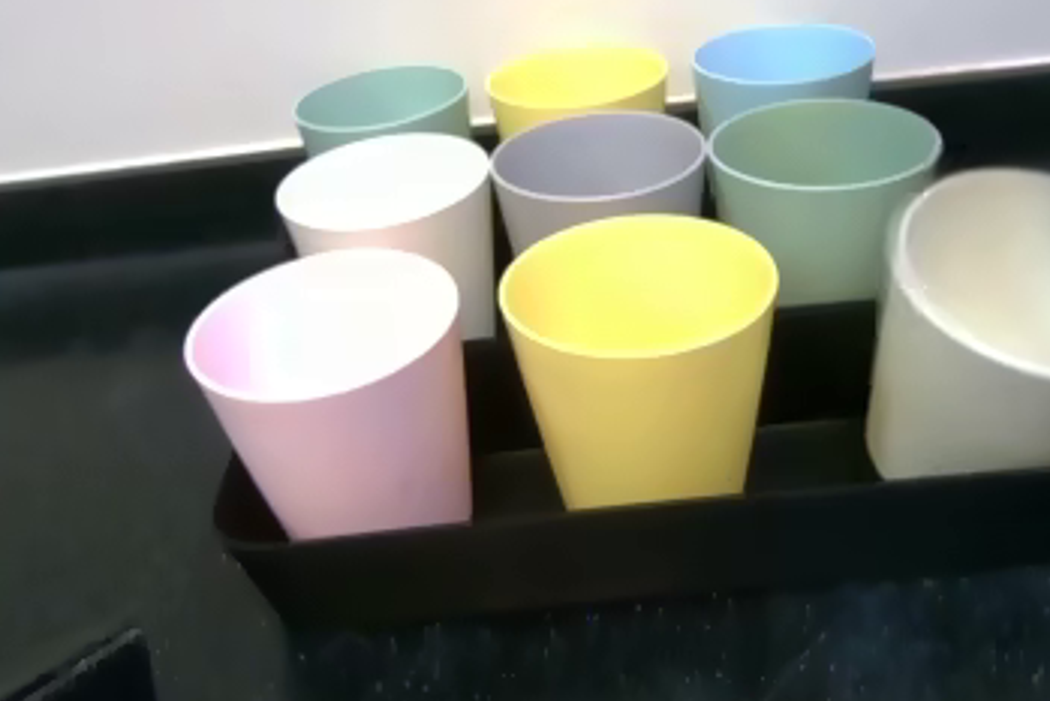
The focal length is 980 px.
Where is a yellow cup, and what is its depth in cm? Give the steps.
Pixel: (636, 293)
Endpoints: (632, 219), (659, 497)
Span in pixels = √((659 − 632)² + (497 − 219)²) = 279 px
Real span ≈ 8.4 cm
Depth = focal length × real span ÷ span in pixels = 980 × 8.4 ÷ 279 = 29.5 cm
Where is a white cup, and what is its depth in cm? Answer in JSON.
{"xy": [1045, 320], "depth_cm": 26.9}
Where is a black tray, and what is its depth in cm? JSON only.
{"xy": [822, 528], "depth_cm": 26.9}
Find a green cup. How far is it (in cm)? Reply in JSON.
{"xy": [822, 160], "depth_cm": 36.9}
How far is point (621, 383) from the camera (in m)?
0.24
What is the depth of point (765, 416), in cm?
34.2
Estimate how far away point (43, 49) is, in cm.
46.5
